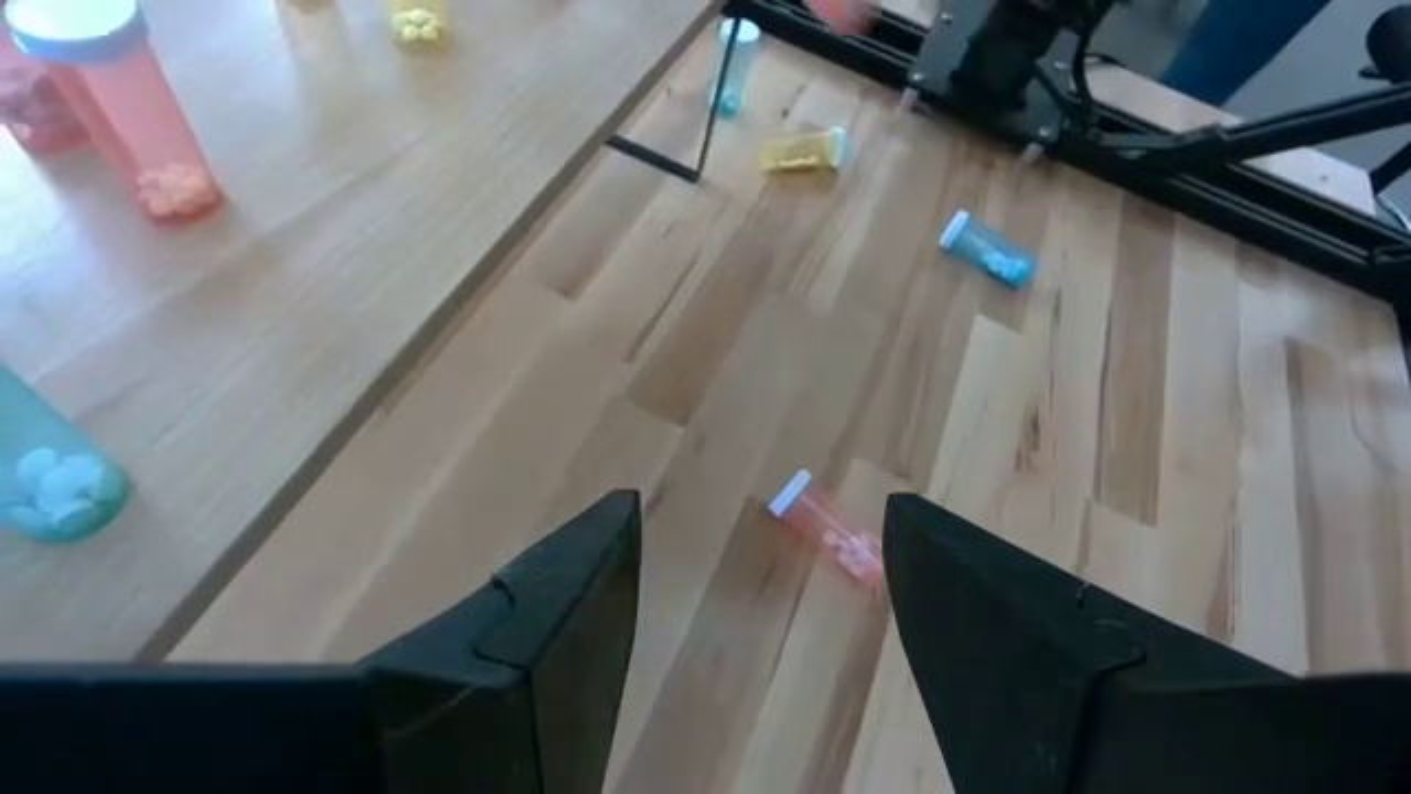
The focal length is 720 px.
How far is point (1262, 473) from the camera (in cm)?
43.7
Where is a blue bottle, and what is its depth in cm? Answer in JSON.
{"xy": [973, 241], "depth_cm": 47.9}
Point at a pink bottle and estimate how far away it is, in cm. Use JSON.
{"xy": [80, 34], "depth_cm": 16.7}
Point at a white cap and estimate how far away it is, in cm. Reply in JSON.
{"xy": [781, 503], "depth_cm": 34.6}
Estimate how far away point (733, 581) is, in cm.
33.8
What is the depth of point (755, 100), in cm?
53.7
